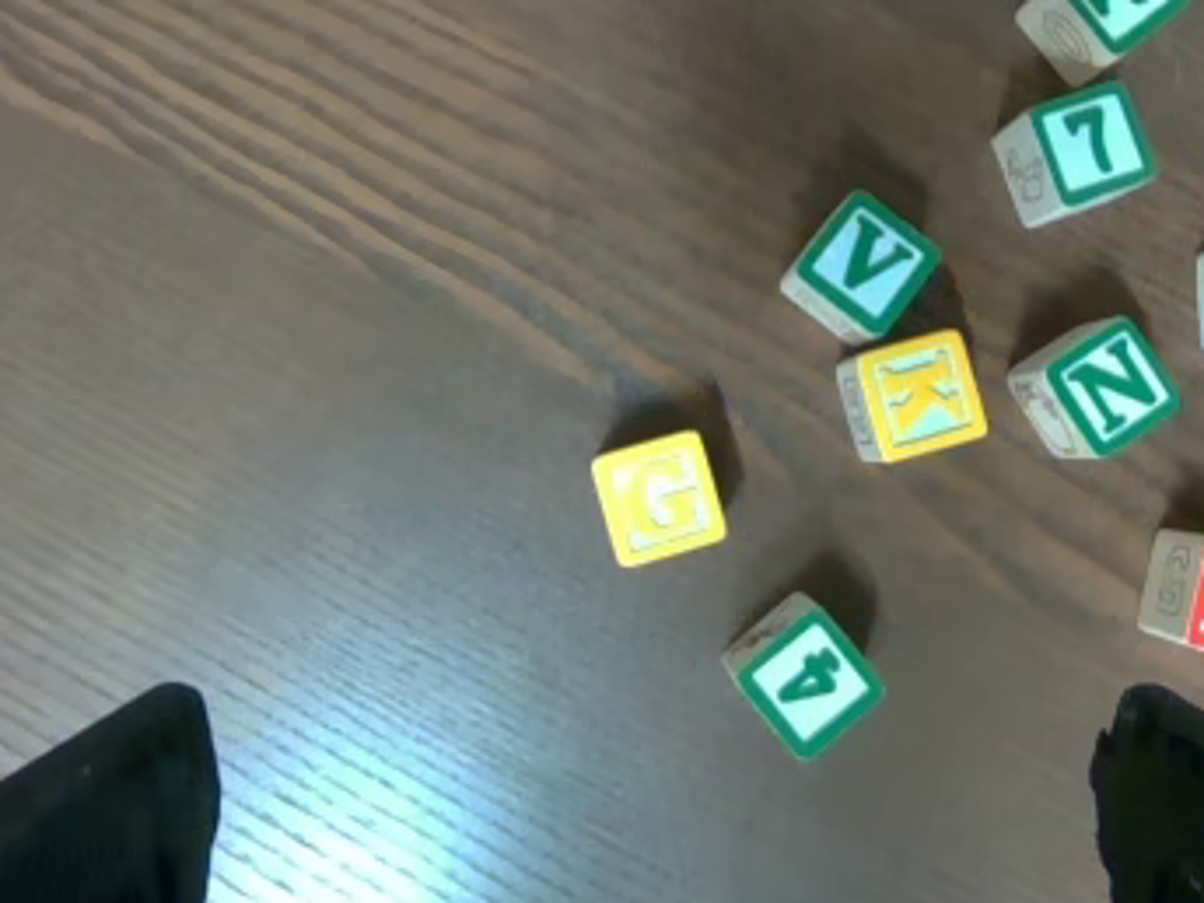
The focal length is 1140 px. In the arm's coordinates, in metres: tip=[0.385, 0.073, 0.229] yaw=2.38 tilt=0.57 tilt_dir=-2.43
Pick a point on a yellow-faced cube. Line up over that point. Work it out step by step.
Yellow-faced cube: at (652, 484)
Spot straight below the gripper: (596, 556)
Error right in the picture ≈ 0.014 m
Error up in the picture ≈ 0.022 m
Picture right, in the arm's axes = (cos(yaw), sin(yaw)) = (cos(2.38), sin(2.38)) = (-0.724, 0.690)
Picture up, in the arm's axes = (-sin(yaw), cos(yaw)) = (-0.690, -0.724)
Move = error right × picture right + error up × picture up = 0.014 × (-0.724, 0.690) + 0.022 × (-0.690, -0.724) = (-0.025, -0.006) m
New position = tip + move = (0.385, 0.073) + (-0.025, -0.006) = (0.360, 0.067) m
Length of the move = √((-0.025)² + (-0.006)²) = 0.026 m
Already lined up (within 0.02 m)? 0.026 ≥ 0.02, so no
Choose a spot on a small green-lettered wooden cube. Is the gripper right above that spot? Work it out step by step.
Small green-lettered wooden cube: at (806, 680)
Spot straight below the gripper: (596, 556)
Error right in the picture ≈ 0.055 m
Error up in the picture ≈ -0.030 m
Picture right, in the arm's axes = (cos(yaw), sin(yaw)) = (cos(2.38), sin(2.38)) = (-0.724, 0.690)
Picture up, in the arm's axes = (-sin(yaw), cos(yaw)) = (-0.690, -0.724)
Move = error right × picture right + error up × picture up = 0.055 × (-0.724, 0.690) + (-0.030) × (-0.690, -0.724) = (-0.019, 0.060) m
New position = tip + move = (0.385, 0.073) + (-0.019, 0.060) = (0.366, 0.133) m
Length of the move = √((-0.019)² + 0.060²) = 0.063 m
Lined up (within 0.02 m)? 0.063 ≥ 0.02, so no
